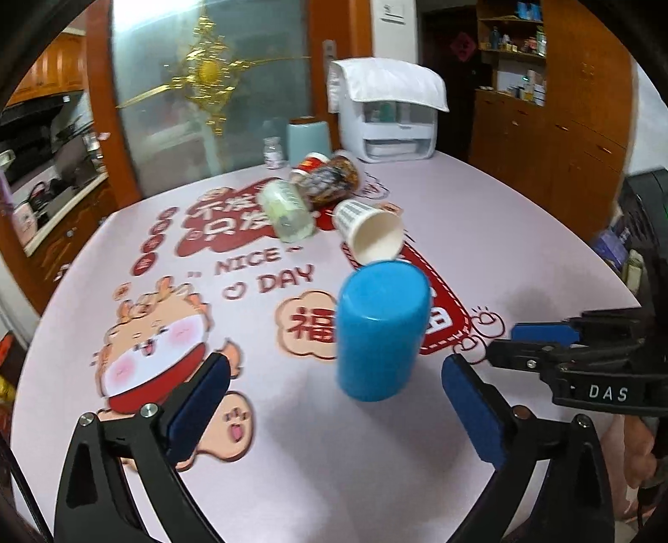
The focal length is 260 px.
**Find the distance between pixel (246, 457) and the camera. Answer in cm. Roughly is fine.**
Depth: 16 centimetres.

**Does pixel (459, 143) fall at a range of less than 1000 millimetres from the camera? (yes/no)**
no

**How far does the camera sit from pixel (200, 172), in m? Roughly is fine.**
It's 0.70 metres away.

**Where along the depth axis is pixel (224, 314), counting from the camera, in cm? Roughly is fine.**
The camera is 27 centimetres from pixel (224, 314).

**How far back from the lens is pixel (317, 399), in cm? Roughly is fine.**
I'd estimate 20 centimetres.

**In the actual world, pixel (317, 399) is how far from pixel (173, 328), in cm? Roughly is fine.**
19 centimetres

